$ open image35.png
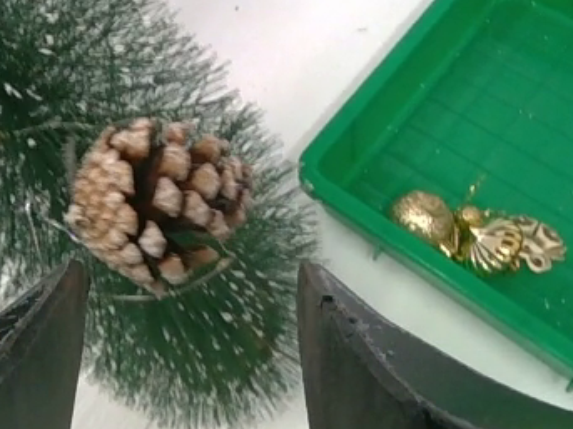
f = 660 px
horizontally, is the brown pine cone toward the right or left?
Left

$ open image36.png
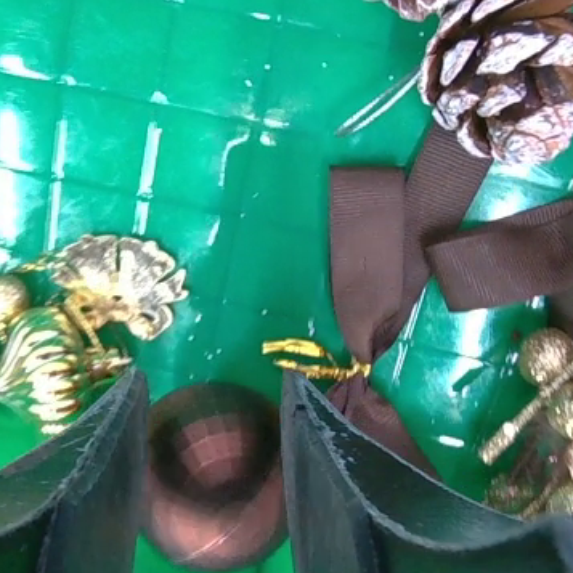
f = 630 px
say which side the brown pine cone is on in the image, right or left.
Right

